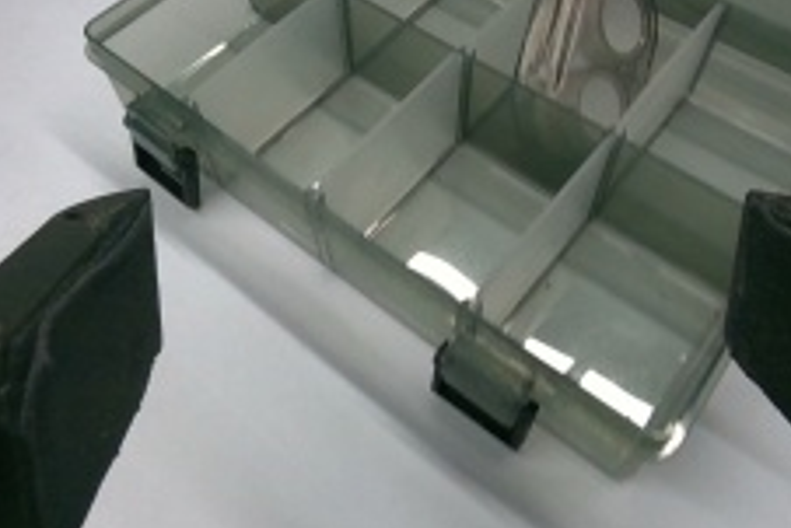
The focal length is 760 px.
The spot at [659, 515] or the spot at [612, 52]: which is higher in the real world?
The one that's higher is the spot at [612, 52].
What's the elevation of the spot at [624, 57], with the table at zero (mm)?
The spot at [624, 57] is 27 mm above the table.
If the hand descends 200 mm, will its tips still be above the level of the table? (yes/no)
No.
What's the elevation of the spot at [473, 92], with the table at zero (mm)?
Measured up from the table, the spot at [473, 92] is at 28 mm.
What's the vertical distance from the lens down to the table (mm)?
The camera is 199 mm above the table.
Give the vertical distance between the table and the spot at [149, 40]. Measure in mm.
Measured up from the table, the spot at [149, 40] is at 26 mm.
